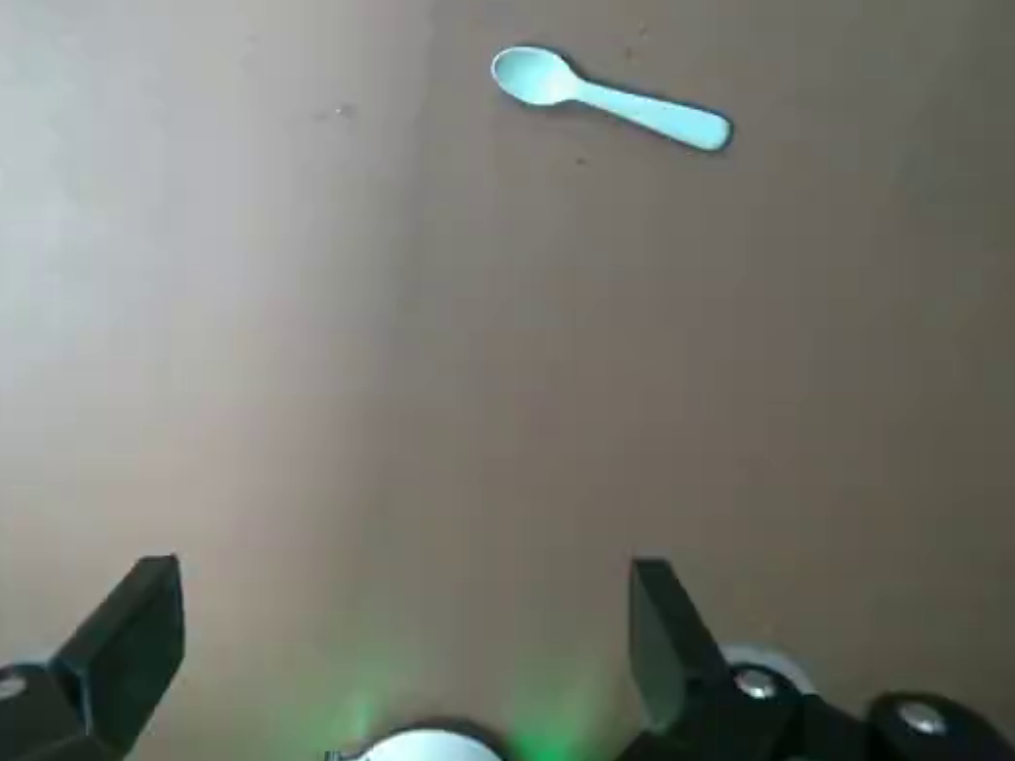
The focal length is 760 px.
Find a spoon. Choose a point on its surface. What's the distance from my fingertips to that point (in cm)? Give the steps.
Where the fingertips would meet: pixel (412, 566), depth ≈ 15.6 cm
Spoon: pixel (613, 98), depth ≈ 47.7 cm
Forward = object depth - fingertip depth = 47.7 - 15.6 = 32.1 cm
Right of the fingertips ≈ 10.9 cm
Down from the fingertips ≈ -18.2 cm
Straight-line distance = sqrt(forward^2 + right^2 + down^2) = sqrt(32.1^2 + 10.9^2 + (-18.2)^2) = 38.5 cm
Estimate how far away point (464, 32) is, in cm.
47.0
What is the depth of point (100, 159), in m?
0.504
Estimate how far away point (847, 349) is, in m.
0.531
